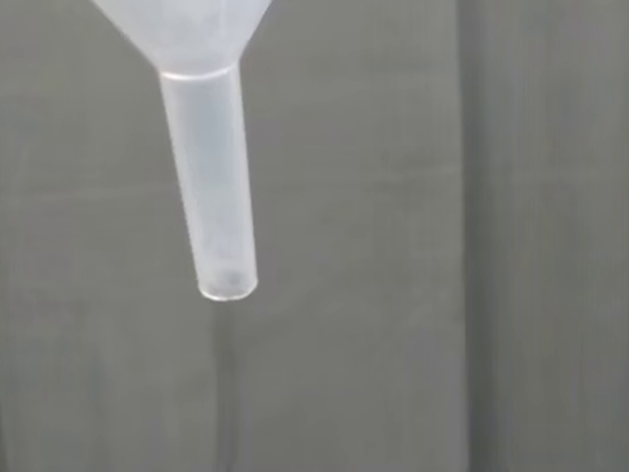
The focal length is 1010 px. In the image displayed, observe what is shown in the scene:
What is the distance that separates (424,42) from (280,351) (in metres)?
0.309

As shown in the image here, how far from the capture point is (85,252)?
0.918 meters

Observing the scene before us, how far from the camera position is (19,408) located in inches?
37.86

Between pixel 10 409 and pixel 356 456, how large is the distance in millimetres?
324

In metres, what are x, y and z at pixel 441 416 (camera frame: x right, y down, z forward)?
(0.117, 0.167, 0.932)

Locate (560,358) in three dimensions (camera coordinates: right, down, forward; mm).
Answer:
(228, 114, 929)

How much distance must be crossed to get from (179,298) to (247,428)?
0.139m

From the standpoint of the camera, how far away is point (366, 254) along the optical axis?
2.927 ft

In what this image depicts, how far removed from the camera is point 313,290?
0.908 metres

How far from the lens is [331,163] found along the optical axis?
870mm

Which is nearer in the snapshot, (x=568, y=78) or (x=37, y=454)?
(x=568, y=78)

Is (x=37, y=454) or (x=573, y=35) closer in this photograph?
(x=573, y=35)

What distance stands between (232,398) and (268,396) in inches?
1.34

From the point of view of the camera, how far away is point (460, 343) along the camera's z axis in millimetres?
910

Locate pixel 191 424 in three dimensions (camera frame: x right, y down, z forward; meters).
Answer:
(-0.115, 0.177, 0.955)

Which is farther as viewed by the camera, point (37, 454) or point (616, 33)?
point (37, 454)

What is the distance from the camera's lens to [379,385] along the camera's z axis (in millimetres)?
929

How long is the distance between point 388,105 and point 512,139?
11.7 cm

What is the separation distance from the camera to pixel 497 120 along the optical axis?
873mm

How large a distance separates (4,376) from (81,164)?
21.6cm

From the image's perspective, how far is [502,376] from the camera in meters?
0.938
